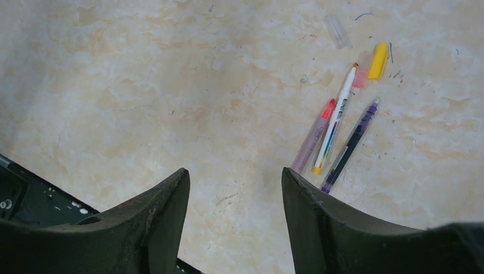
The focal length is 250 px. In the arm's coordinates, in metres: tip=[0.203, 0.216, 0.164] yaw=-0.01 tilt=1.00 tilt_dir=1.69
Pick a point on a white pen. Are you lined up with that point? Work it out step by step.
White pen: at (345, 91)
Where the gripper would land if lowered vertically: (261, 170)
Gap right in the picture ≈ 0.097 m
Gap up in the picture ≈ 0.090 m
Picture right, in the arm's axes = (cos(yaw), sin(yaw)) = (cos(-0.01), sin(-0.01)) = (1.000, -0.010)
Picture up, in the arm's axes = (-sin(yaw), cos(yaw)) = (0.010, 1.000)
Move = gap right × picture right + gap up × picture up = 0.097 × (1.000, -0.010) + 0.090 × (0.010, 1.000) = (0.098, 0.089) m
Target = tip + move = (0.203, 0.216) + (0.098, 0.089) = (0.301, 0.305) m
Length of the move = √(0.098² + 0.089²) = 0.132 m
Lined up (within 0.02 m)? 0.132 ≥ 0.02, so no
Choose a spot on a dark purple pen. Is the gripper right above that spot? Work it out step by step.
Dark purple pen: at (345, 154)
Where the gripper would land if lowered vertically: (261, 170)
Gap right in the picture ≈ 0.095 m
Gap up in the picture ≈ 0.019 m
Picture right, in the arm's axes = (cos(yaw), sin(yaw)) = (cos(-0.01), sin(-0.01)) = (1.000, -0.010)
Picture up, in the arm's axes = (-sin(yaw), cos(yaw)) = (0.010, 1.000)
Move = gap right × picture right + gap up × picture up = 0.095 × (1.000, -0.010) + 0.019 × (0.010, 1.000) = (0.095, 0.018) m
Target = tip + move = (0.203, 0.216) + (0.095, 0.018) = (0.298, 0.234) m
Length of the move = √(0.095² + 0.018²) = 0.097 m
Lined up (within 0.02 m)? 0.097 ≥ 0.02, so no
